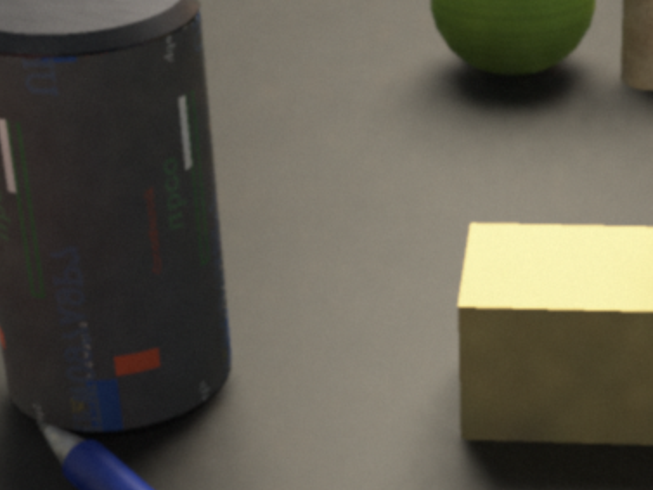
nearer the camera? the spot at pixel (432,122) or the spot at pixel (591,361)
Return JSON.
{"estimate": "spot at pixel (591,361)"}
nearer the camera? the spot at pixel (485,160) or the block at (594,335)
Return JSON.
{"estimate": "block at (594,335)"}
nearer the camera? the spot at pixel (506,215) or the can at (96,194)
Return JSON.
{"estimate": "can at (96,194)"}
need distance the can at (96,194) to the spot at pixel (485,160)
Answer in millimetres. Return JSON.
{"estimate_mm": 232}
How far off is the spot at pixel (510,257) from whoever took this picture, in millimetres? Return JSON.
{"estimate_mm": 459}
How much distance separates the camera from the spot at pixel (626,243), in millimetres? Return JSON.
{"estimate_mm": 463}
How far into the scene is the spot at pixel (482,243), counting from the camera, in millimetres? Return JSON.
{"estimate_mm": 468}
